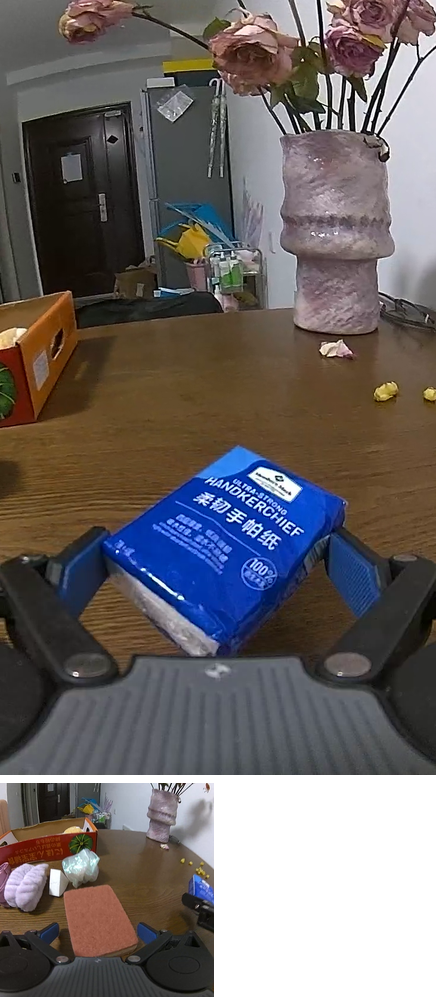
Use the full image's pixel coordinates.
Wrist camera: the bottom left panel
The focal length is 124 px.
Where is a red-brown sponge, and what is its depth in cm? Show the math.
Pixel: (97, 918)
Opposite edges: (68, 927), (128, 917)
Span in pixels = sqrt((128 - 68)^2 + (927 - 917)^2) = 61 px
True span: about 6.7 cm
Distance from the camera = focal length * true span / span in pixels = 124 * 6.7 / 61 = 13.6 cm
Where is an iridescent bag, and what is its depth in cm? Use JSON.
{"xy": [82, 867], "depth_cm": 19.0}
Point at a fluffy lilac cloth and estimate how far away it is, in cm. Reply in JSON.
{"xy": [26, 886], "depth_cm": 15.5}
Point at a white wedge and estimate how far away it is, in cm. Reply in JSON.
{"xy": [57, 882], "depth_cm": 18.8}
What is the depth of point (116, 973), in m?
0.05
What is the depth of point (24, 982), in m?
0.04
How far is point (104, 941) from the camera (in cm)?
11.6
